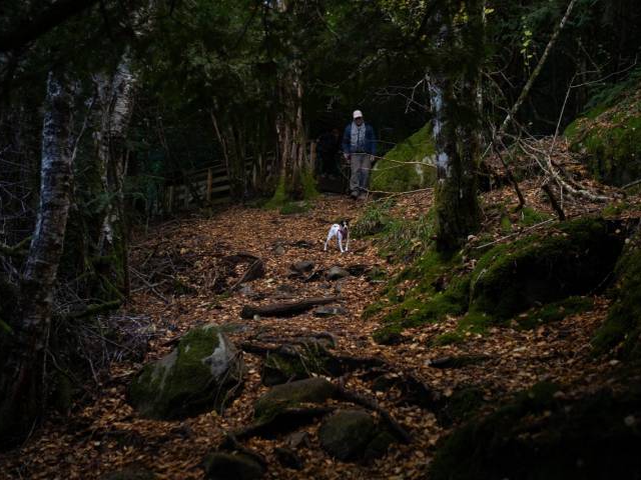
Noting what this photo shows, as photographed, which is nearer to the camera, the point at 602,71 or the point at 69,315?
the point at 69,315

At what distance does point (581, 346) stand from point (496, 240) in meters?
2.19

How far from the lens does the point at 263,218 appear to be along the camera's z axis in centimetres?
1337

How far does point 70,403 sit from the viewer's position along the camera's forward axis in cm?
523

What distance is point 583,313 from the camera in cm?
471

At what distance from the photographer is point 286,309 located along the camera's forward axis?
711 centimetres

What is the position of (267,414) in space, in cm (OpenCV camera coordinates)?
(-46, 154, 438)

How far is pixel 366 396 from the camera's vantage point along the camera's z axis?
4476mm

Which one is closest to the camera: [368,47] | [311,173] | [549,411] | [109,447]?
[549,411]

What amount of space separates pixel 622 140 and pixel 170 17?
7.39m

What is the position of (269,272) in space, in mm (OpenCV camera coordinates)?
(-944, 609, 9299)

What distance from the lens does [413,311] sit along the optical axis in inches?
238

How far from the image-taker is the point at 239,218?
13707 mm

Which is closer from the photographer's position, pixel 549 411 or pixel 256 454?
pixel 549 411

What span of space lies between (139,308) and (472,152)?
18.0 feet

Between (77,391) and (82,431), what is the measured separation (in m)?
0.68

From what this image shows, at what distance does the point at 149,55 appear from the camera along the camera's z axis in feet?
10.7

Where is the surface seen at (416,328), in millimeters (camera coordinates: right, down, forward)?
(1108, 1026, 5713)

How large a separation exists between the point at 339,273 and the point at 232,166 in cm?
910

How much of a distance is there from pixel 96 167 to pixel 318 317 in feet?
12.7

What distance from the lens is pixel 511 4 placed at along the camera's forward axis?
41.0 feet

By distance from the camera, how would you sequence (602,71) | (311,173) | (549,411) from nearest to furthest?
1. (549,411)
2. (602,71)
3. (311,173)

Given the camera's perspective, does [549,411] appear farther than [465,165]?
No
